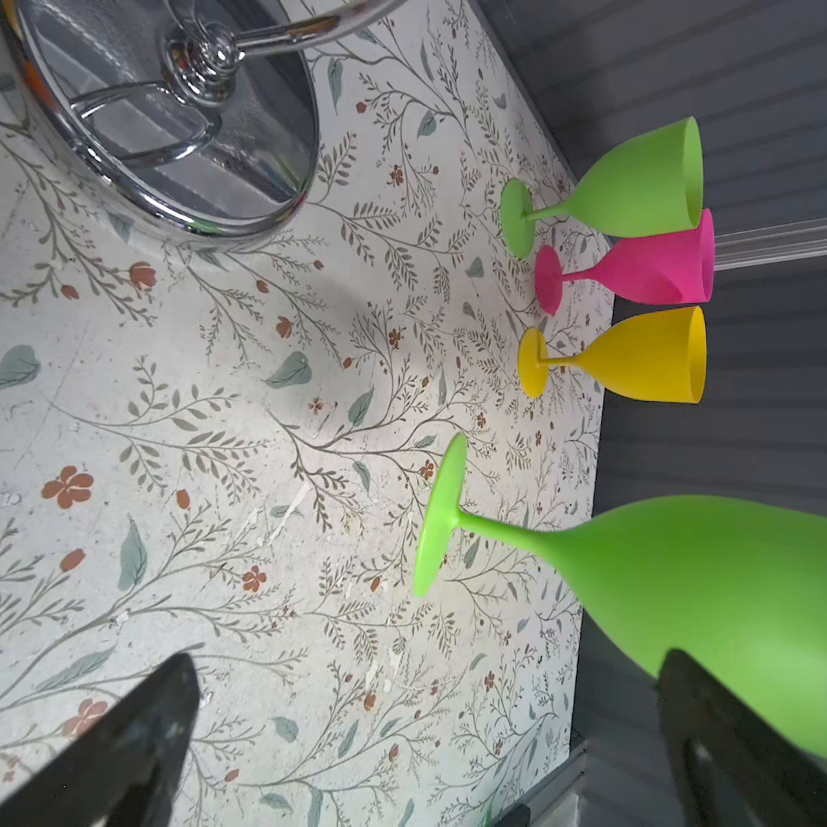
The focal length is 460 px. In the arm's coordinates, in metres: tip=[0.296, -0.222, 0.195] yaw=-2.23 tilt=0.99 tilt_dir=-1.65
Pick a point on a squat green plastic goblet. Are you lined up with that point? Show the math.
Squat green plastic goblet: at (777, 593)
Going straight down, the gripper lands at: (98, 541)
Offset right in the image ≈ 0.125 m
Offset up in the image ≈ -0.006 m
Image right, in the arm's axes = (cos(yaw), sin(yaw)) = (cos(-2.23), sin(-2.23)) = (-0.612, -0.790)
Image up, in the arm's axes = (-sin(yaw), cos(yaw)) = (0.790, -0.612)
Move = offset right × image right + offset up × image up = 0.125 × (-0.612, -0.790) + (-0.006) × (0.790, -0.612) = (-0.081, -0.095) m
Goal = tip + move = (0.296, -0.222) + (-0.081, -0.095) = (0.215, -0.317) m
Length of the move = √((-0.081)² + (-0.095)²) = 0.125 m
Lined up (within 0.02 m)? 0.125 ≥ 0.02, so no
